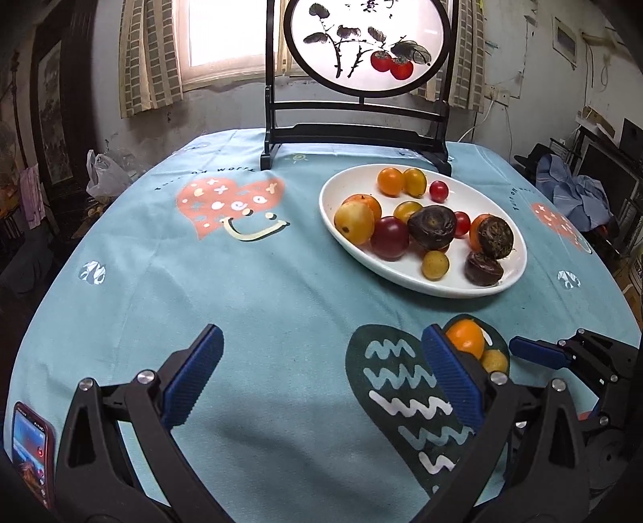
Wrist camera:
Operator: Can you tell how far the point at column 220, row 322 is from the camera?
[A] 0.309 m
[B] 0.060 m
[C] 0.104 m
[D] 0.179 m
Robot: D
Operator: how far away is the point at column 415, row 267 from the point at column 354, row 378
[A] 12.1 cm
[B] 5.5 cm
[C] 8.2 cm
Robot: A
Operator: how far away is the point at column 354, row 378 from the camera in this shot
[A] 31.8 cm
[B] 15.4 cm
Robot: B
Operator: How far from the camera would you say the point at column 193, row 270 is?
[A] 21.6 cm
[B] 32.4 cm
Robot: A
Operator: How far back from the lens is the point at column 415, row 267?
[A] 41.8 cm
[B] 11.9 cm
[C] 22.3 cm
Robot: C
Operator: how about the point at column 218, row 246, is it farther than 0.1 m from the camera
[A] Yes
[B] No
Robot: A
